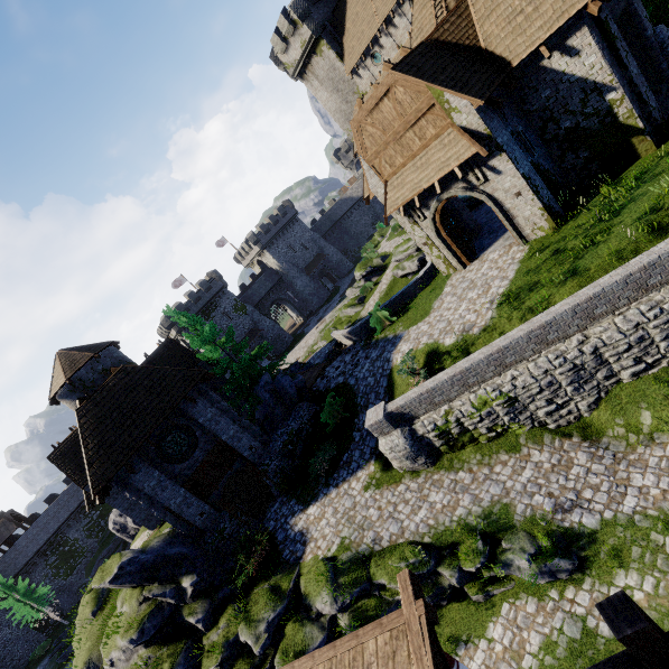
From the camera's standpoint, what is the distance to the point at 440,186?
15459mm

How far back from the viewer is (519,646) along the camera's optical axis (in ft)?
31.7

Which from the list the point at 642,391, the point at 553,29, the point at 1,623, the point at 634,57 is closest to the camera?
the point at 642,391

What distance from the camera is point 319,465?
17.5 meters

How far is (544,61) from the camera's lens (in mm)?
13627

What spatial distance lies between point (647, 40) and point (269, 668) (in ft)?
95.8

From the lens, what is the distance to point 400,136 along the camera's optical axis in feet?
51.6

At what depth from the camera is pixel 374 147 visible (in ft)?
55.2

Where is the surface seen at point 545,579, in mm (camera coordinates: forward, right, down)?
(10143, 6005, 7014)

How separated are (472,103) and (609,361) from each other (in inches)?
400

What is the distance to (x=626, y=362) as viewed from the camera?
11267 mm

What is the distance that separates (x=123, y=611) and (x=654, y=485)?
22117 mm

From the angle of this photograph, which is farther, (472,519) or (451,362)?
(451,362)

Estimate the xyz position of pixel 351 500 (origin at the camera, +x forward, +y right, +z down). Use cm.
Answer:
(1583, 74, 739)

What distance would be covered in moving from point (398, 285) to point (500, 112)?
17.9 metres

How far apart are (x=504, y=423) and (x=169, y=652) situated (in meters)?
16.9

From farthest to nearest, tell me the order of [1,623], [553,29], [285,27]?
[1,623]
[285,27]
[553,29]

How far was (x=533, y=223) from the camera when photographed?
15.2m

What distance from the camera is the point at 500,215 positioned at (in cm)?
1556

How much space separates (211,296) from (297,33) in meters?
35.1

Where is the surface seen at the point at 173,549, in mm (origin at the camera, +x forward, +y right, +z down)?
(16675, -7592, 10122)

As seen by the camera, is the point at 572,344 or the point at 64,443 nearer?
the point at 572,344
